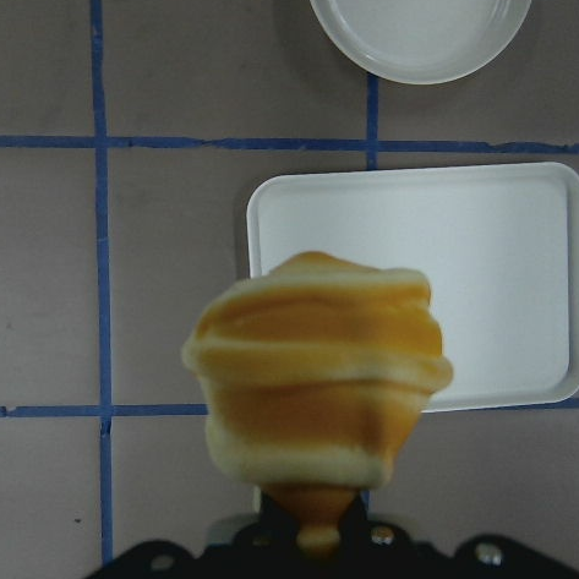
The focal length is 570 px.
Input: Is the plate at <411, 37> left or right of the gripper, and by how much, in mm?
Output: 111 mm to the right.
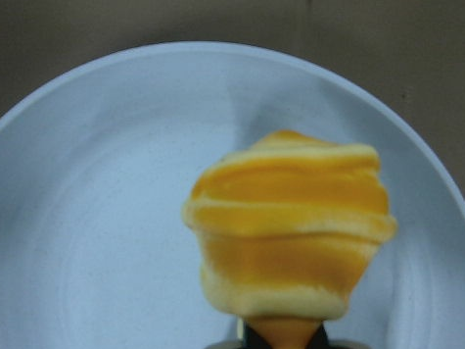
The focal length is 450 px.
Input: Is the plate at <65, 255> left or right of the gripper, and by how much, in mm?
Output: 81 mm to the left.
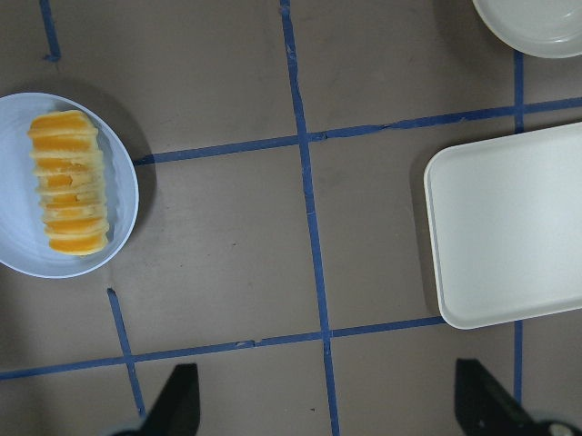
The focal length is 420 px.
Input: Is the plate at <25, 252> left or right of the gripper, and by how much, in mm?
Output: 315 mm to the left.
